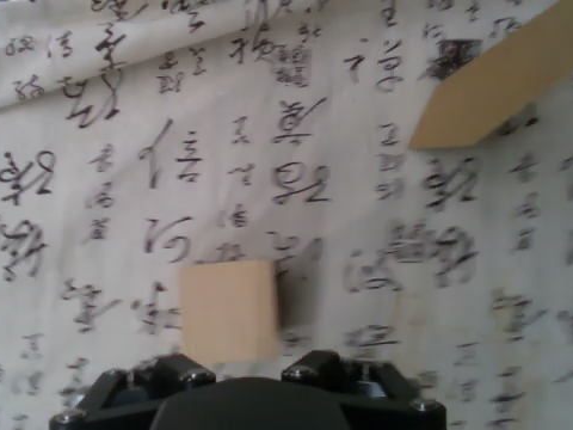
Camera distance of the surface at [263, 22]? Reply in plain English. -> 42.7 cm.
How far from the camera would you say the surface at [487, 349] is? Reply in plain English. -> Roughly 45.0 cm.
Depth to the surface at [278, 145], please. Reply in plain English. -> It's roughly 44.5 cm from the lens.
